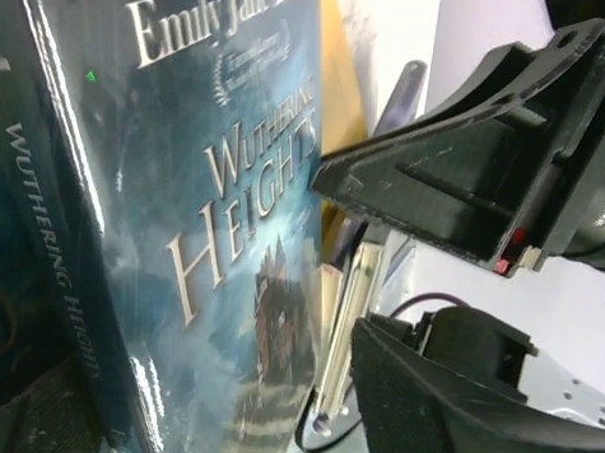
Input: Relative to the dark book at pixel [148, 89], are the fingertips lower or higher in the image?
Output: lower
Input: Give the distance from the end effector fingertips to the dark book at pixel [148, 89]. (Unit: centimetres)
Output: 7.8 centimetres
